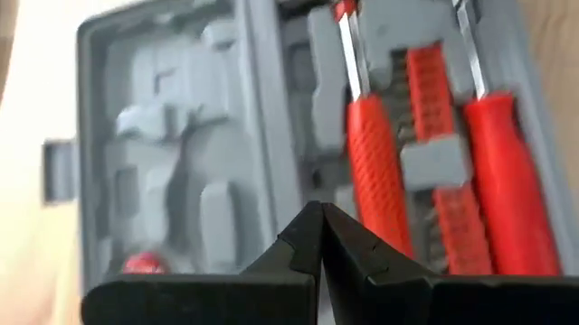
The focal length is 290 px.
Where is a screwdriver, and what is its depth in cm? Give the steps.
Location: (378, 189)
Edge pixels: (346, 134), (391, 126)
Size in pixels = √((391 − 346)² + (134 − 126)²) = 46 px
True size ≈ 2.3 cm
Distance = focal length × true size / size in pixels = 290 × 2.3 / 46 = 14.5 cm
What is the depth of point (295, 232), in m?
0.079
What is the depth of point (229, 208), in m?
0.170
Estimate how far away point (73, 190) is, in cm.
17.8
